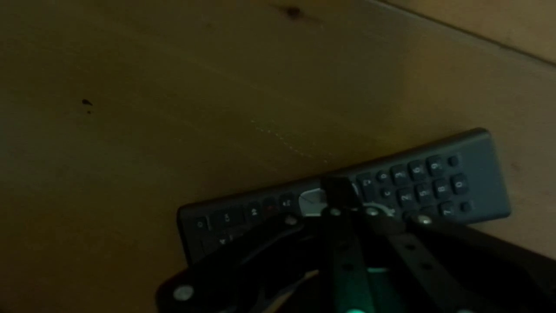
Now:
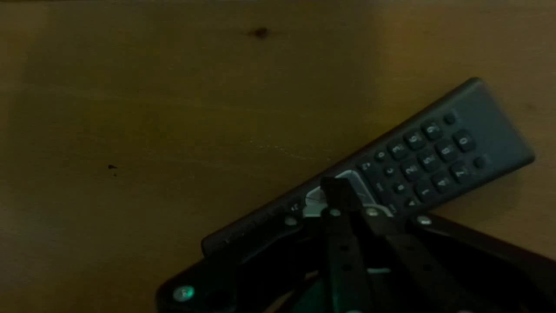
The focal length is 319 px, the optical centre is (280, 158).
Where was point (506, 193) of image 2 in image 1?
hidden
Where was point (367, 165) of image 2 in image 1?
[368, 182]
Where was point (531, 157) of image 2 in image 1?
[509, 212]
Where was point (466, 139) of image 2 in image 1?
[462, 183]
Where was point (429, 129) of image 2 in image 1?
[433, 165]
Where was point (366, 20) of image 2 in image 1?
[401, 37]
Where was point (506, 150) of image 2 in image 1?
[490, 202]
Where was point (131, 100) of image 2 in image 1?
[128, 36]
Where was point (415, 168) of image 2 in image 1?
[410, 197]
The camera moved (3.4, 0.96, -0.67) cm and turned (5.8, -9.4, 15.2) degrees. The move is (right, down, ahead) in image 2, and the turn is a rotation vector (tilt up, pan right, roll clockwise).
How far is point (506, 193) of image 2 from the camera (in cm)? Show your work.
Same point in image 1: hidden, so can't triangulate
Depth: about 17.8 cm
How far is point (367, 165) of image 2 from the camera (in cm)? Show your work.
Same point in image 1: (368, 182)
Lens distortion: small
Corrected for the turn = (368, 182) rotated by (-5.8, 9.4, -15.2) degrees = (436, 184)
Shift in x = 436 - 367 = 69 px
Pixels from centre = 436 - 280 = 156 px
Depth = (focal length * move right - pixels from centre * move ahead) / shift = (319 * 3.4 - 156 * (-0.67)) / 69 = (1084.6 - (-104.52)) / 69 = 1189.12 / 69 = 17.2 cm
